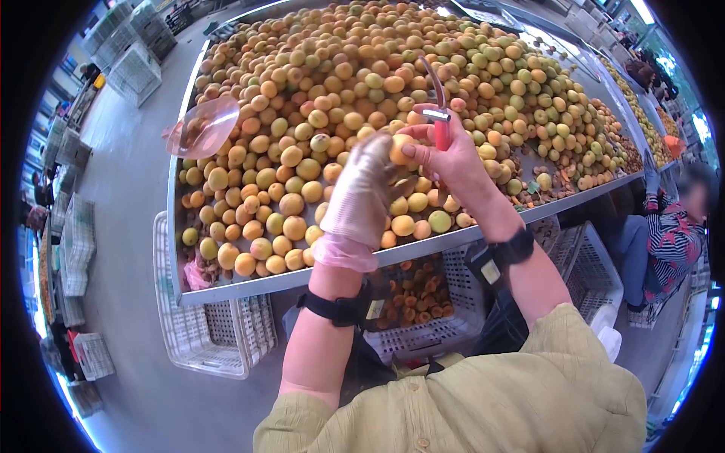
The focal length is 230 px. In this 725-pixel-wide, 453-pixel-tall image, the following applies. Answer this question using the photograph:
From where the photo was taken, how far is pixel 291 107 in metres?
0.44

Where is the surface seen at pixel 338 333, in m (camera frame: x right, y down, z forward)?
(-0.040, 0.120, 0.246)

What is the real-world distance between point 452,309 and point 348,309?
64.5 cm

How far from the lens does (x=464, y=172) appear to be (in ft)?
0.79

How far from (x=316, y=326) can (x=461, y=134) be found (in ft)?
0.92

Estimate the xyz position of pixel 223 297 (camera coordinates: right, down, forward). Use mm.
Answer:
(-275, 127, 351)

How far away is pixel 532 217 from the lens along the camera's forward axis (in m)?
0.43

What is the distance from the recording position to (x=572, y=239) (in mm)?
677

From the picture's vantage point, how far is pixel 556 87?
1.423ft

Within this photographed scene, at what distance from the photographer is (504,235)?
0.840 ft

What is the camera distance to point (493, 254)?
0.888 ft

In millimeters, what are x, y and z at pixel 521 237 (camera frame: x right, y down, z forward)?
(183, 11, 244)

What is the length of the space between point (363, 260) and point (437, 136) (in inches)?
6.50

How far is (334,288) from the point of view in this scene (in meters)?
0.24

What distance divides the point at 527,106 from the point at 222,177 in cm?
78.7

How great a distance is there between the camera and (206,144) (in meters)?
0.39

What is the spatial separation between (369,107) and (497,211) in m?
0.36

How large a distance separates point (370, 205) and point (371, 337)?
1.949 feet
